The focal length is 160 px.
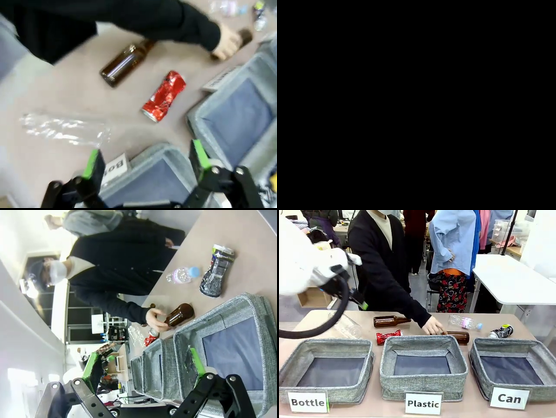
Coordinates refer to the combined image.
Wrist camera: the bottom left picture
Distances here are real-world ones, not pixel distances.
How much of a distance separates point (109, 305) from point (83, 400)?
737mm

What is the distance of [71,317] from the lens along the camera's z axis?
5389 mm

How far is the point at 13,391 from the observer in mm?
1671

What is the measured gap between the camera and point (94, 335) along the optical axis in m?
5.368

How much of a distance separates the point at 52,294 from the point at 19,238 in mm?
2374

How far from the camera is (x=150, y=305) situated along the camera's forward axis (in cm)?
81.8

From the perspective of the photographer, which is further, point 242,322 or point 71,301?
point 71,301

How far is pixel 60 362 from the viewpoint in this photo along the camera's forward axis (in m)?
4.572

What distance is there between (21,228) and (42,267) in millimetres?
4056

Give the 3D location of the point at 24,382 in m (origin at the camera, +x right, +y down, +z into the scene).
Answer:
(-1.992, 1.129, 2.067)

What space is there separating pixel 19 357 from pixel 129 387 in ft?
6.560

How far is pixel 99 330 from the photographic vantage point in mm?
5167

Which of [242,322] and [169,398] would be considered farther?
[169,398]

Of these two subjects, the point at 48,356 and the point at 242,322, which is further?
the point at 48,356

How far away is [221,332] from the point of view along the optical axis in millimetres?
366

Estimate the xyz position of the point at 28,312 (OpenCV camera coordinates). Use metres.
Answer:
(-2.352, -0.117, 2.801)

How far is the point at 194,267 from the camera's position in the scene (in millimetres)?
433
